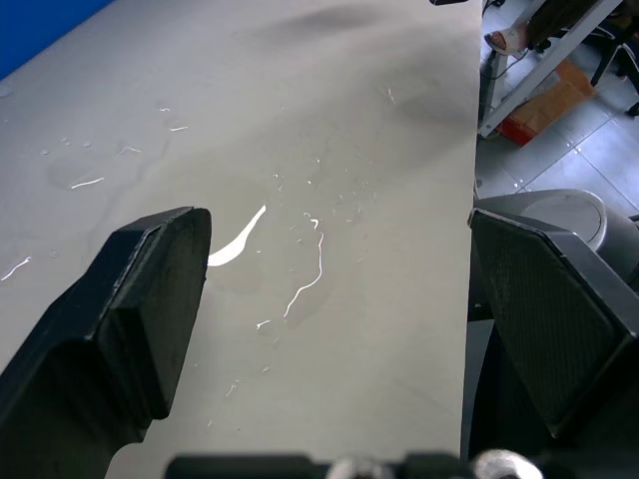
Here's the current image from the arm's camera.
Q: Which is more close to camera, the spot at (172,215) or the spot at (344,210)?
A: The spot at (172,215).
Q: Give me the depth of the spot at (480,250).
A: ~97 millimeters.
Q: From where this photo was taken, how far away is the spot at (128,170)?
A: ~170 millimeters.
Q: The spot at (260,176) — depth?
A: ~187 millimeters.
